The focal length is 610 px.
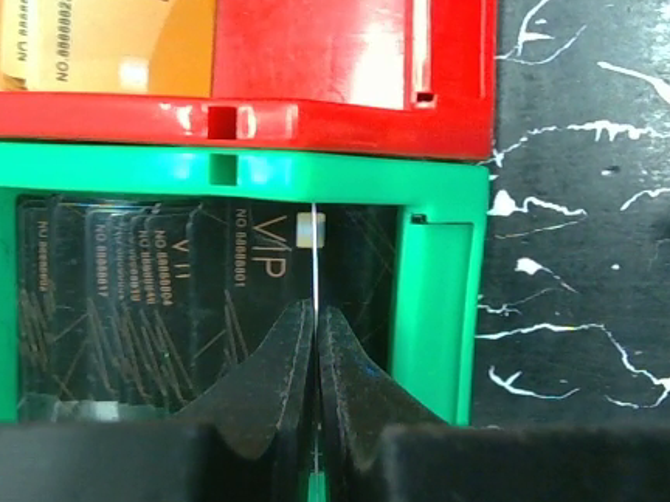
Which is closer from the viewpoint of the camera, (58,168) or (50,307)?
(58,168)

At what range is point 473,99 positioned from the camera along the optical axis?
0.15 metres

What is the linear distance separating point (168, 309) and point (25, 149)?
9.2 cm

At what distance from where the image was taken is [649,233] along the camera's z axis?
18.6 cm

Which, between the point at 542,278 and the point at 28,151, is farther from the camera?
the point at 542,278

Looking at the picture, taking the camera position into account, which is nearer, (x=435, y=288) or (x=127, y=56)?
(x=435, y=288)

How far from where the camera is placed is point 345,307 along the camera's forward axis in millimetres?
200

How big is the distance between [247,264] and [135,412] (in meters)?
0.07

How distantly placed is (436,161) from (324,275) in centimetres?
6.4

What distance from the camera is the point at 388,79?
194 millimetres

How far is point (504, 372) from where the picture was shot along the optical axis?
0.654ft

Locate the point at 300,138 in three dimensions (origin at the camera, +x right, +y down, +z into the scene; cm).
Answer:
(-0.7, -2.1, 11.6)

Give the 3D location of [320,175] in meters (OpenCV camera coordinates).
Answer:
(-0.003, -0.015, 0.120)

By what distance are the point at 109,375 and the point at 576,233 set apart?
0.551ft

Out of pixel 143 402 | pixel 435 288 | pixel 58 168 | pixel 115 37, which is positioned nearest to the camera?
pixel 58 168

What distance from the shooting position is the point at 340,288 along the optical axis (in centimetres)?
19.9

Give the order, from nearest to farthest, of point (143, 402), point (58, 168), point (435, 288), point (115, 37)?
point (58, 168) → point (435, 288) → point (115, 37) → point (143, 402)

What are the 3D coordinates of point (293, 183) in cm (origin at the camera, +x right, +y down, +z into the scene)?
(-0.8, -1.3, 11.7)

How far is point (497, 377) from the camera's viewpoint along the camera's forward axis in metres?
0.20

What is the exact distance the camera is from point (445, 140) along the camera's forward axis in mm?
147

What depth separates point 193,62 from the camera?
0.20 meters

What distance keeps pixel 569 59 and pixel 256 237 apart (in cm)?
11.1

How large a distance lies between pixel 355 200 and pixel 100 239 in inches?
4.68
